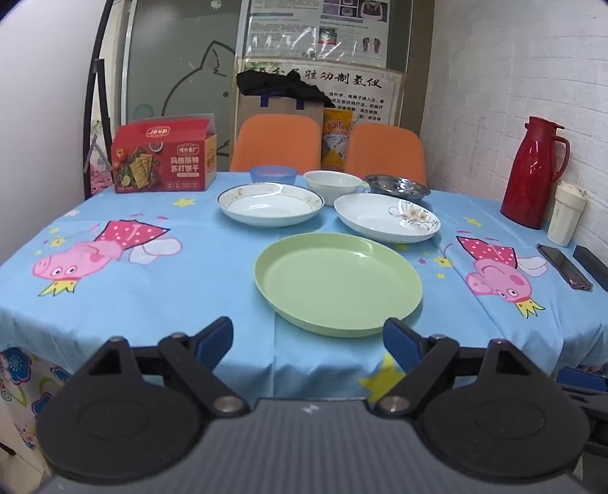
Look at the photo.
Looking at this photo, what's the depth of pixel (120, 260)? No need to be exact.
29 cm
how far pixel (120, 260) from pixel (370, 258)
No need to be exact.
32 cm
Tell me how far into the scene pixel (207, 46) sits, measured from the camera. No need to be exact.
120 cm
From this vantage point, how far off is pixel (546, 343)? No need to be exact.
22 cm
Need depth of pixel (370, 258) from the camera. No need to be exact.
35 cm
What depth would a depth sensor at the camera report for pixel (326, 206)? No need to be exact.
52 cm
